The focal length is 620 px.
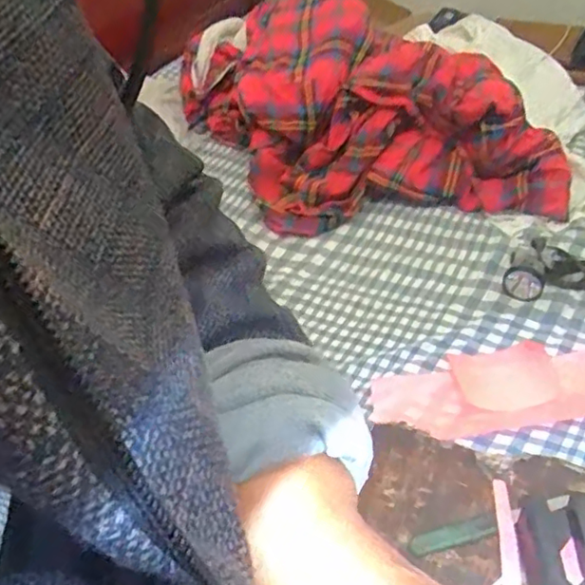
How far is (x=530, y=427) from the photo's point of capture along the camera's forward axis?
985mm

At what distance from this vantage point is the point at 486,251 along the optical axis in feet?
4.390

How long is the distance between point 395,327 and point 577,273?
0.388 meters

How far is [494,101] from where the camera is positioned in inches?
56.34

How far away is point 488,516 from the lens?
0.679m

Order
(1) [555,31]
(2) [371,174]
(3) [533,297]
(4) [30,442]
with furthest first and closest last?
1. (1) [555,31]
2. (2) [371,174]
3. (3) [533,297]
4. (4) [30,442]

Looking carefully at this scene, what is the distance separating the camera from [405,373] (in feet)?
3.643

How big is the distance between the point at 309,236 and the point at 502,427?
0.713 m

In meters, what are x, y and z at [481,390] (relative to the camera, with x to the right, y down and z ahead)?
(0.331, 0.172, 1.051)

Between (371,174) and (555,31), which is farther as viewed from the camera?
(555,31)

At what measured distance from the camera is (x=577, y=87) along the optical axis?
1842 millimetres

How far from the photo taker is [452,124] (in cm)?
149.6

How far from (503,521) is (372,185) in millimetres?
978

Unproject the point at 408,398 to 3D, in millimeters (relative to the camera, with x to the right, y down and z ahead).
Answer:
(207, 187, 1072)

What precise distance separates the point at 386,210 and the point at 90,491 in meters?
1.437

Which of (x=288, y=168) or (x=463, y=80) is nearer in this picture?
(x=463, y=80)

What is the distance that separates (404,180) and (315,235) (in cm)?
25.3

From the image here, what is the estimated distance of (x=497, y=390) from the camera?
1.041 metres

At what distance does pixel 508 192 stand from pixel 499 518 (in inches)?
36.90

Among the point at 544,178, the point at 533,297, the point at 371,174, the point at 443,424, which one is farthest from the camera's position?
the point at 371,174

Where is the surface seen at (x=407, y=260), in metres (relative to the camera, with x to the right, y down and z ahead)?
(0.259, -0.070, 1.365)

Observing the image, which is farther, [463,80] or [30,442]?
[463,80]

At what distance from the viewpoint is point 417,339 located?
1.170 m
